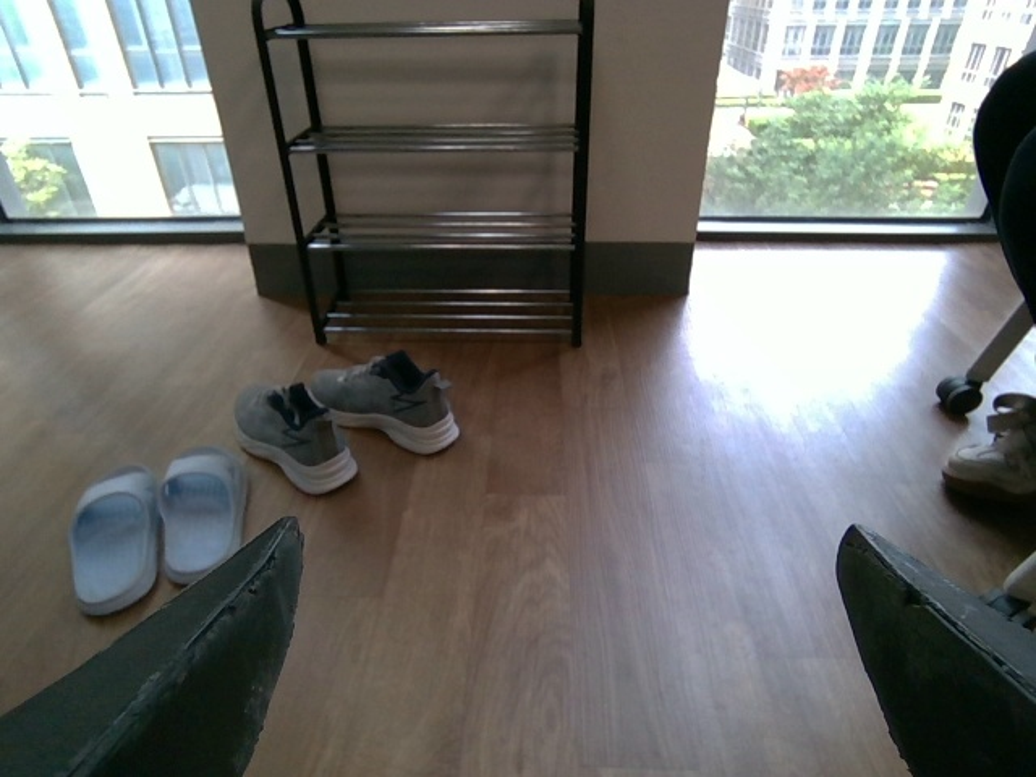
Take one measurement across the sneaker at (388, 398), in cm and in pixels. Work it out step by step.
True span: about 12.0 cm
Endpoints: (377, 428), (405, 353)
Span in the image = sqrt((405 - 377)^2 + (428 - 353)^2) = 80 px
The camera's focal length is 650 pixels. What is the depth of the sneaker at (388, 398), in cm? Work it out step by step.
Depth = focal length * true span / span in the image = 650 * 12.0 / 80 = 97.5 cm
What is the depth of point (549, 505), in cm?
86.6
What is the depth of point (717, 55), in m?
1.142
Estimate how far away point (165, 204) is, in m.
1.801
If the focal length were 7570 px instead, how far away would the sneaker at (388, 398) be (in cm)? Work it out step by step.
Depth = focal length * true span / span in the image = 7570 * 12.0 / 80 = 1135.5 cm
